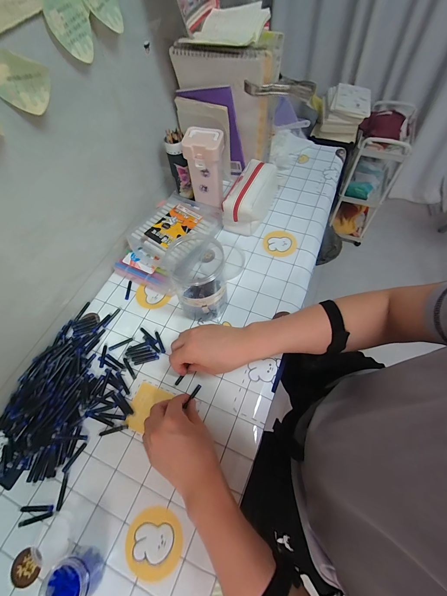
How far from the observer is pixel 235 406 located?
0.452 metres

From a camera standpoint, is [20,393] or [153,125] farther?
[153,125]

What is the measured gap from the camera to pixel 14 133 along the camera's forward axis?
338mm

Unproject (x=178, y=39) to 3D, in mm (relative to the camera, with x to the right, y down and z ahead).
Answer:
(-86, -497, 505)

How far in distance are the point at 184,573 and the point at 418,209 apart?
2.045 metres

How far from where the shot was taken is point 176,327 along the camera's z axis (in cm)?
53.0

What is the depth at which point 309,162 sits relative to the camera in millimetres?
797

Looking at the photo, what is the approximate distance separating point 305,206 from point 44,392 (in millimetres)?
704

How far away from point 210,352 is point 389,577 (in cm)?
28.8

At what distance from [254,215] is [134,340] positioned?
0.378 m

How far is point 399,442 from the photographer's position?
0.918 feet

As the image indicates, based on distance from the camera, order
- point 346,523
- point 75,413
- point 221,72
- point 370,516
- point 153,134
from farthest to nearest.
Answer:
point 153,134 > point 221,72 > point 75,413 > point 346,523 > point 370,516

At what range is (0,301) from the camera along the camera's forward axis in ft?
1.437

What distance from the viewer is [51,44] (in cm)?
34.4

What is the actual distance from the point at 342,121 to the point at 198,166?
0.938 m

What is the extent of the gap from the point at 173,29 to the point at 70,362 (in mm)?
647

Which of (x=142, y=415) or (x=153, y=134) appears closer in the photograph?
(x=142, y=415)

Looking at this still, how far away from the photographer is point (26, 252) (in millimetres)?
457

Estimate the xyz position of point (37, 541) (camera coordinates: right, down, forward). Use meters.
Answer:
(-0.262, 0.342, 0.370)

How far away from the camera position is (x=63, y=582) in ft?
1.041

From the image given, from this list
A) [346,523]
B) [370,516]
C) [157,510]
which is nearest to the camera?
[370,516]

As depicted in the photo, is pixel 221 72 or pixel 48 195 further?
pixel 221 72

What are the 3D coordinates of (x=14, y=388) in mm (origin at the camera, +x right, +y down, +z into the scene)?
(-371, 160, 465)
